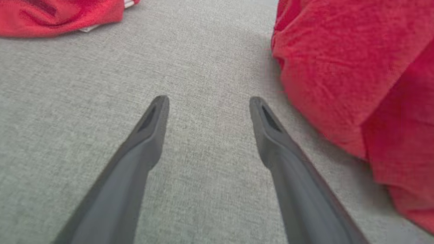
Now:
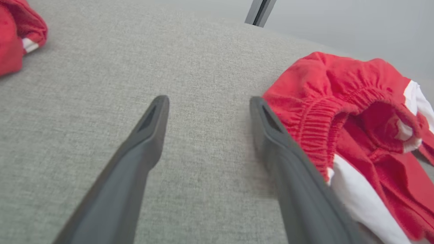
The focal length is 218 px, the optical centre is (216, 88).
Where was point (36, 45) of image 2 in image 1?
[132, 2]
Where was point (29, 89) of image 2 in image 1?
[130, 38]
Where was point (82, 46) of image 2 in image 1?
[165, 9]
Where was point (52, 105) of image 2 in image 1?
[150, 53]
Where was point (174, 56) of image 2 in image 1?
[243, 29]
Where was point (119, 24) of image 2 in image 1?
out of view
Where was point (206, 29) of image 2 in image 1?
[267, 10]
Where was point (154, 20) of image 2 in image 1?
out of view
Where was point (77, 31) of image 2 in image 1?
out of view
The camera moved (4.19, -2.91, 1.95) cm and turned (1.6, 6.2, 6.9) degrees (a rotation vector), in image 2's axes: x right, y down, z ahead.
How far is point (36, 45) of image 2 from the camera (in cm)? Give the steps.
Same point in image 1: (132, 2)
Lens distortion: too large to triangulate
Depth: about 18.4 cm
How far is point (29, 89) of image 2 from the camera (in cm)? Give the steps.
Same point in image 1: (130, 38)
Lens distortion: too large to triangulate
Depth: about 16.0 cm
